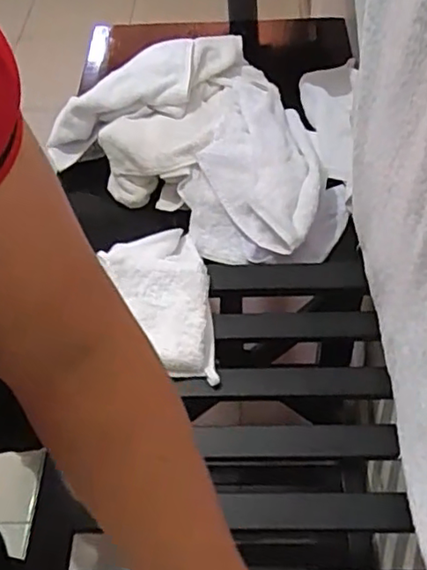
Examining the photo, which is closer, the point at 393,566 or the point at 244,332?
the point at 393,566

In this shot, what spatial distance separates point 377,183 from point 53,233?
41.1 cm

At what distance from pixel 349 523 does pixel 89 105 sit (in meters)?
0.639

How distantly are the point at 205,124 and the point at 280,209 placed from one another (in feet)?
0.561

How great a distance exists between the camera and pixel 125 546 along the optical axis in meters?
0.399

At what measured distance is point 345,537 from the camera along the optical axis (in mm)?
573

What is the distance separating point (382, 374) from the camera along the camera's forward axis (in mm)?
641

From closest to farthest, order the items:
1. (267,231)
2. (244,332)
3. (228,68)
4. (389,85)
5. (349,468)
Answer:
(389,85), (349,468), (244,332), (267,231), (228,68)

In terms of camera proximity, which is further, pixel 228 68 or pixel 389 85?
pixel 228 68

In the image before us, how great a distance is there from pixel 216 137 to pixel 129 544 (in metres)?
0.550

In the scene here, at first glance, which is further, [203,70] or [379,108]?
[203,70]

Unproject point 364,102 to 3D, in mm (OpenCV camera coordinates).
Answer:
(164, -199, 625)

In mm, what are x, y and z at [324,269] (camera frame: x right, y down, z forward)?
(134, -21, 721)

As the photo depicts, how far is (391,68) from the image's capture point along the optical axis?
0.532 m

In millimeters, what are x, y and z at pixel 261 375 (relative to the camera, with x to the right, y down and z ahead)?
(53, 95, 661)

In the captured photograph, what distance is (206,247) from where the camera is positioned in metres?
0.820

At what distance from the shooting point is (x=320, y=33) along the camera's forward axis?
113.8 cm

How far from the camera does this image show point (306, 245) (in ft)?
2.594

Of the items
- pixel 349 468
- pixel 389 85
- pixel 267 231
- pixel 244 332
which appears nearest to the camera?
pixel 389 85

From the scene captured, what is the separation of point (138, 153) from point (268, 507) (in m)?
0.486

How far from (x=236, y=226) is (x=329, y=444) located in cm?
30.4

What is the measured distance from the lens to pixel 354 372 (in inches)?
25.53

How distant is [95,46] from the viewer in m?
1.129
